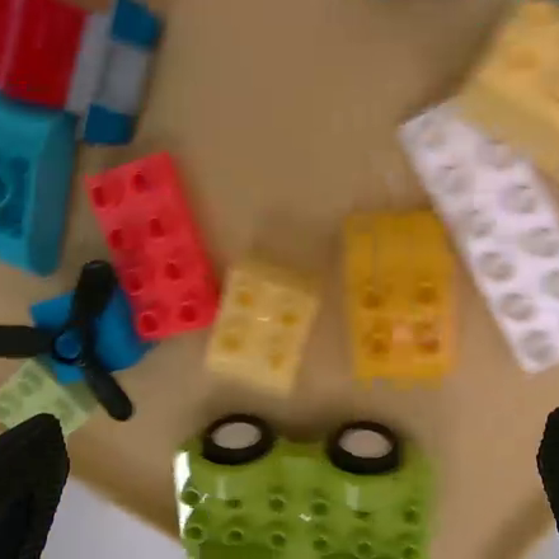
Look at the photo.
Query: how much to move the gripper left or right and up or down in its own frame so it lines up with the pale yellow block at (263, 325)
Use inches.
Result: 0.5 inches to the left; 0.8 inches down.
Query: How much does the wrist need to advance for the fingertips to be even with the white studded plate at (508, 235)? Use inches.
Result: 3.1 inches.
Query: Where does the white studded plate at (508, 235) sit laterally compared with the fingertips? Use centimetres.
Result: 6.7 centimetres to the right.
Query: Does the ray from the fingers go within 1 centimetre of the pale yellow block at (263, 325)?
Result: No.
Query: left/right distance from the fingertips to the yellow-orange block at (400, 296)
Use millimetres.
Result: 31 millimetres to the right.
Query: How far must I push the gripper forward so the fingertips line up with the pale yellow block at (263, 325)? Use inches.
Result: 2.8 inches.
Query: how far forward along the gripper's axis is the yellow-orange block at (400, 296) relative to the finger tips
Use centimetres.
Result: 6.8 centimetres.
